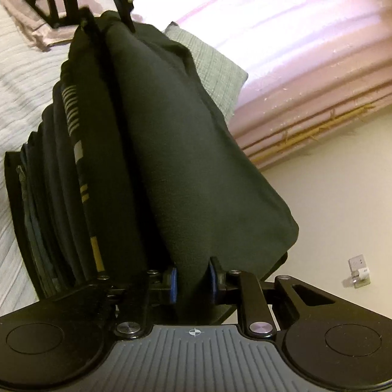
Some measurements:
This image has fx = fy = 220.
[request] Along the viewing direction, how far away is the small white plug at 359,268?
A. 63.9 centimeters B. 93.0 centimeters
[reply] B.
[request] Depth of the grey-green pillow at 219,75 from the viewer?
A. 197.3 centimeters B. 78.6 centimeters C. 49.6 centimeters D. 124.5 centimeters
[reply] B.
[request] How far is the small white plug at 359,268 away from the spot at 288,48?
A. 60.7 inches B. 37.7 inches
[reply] A.
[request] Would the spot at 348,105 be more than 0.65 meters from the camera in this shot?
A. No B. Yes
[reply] B.
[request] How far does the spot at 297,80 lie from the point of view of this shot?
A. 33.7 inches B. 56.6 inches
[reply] B.
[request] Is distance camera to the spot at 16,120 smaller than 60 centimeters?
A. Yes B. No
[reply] A.
